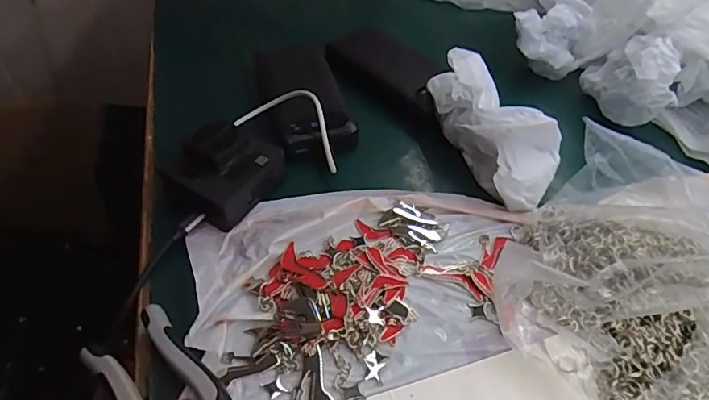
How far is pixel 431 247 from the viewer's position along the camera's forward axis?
37.5 centimetres

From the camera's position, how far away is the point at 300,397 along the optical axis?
301mm

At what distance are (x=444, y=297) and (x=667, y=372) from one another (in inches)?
5.57

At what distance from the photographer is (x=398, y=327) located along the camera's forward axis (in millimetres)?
329

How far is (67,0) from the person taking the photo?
0.97 meters

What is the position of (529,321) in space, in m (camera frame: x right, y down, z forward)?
(0.112, 0.077, 0.311)

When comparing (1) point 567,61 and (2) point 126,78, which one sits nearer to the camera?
(1) point 567,61

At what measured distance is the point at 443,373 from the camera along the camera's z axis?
31.2 cm

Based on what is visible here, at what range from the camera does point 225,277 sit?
1.143 ft

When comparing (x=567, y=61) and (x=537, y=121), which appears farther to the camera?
(x=567, y=61)

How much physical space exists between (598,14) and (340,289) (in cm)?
41.2

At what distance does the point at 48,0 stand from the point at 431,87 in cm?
88.7

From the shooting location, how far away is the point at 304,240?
37.7 centimetres

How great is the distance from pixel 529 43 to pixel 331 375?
14.83 inches

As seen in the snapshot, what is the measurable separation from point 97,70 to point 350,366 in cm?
98.5

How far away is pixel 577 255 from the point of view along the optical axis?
0.34 meters

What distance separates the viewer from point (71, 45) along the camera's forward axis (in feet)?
3.38

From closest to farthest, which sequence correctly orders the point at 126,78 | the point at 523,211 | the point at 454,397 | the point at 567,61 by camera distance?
the point at 454,397 → the point at 523,211 → the point at 567,61 → the point at 126,78

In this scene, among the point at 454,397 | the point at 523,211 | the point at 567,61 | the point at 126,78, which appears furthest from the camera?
the point at 126,78

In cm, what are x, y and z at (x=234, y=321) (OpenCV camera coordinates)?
(-8.1, 8.2, 33.0)

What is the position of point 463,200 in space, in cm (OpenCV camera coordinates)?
(9.1, 0.0, 40.6)

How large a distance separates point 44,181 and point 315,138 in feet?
2.27

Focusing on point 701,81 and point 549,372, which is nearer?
point 549,372
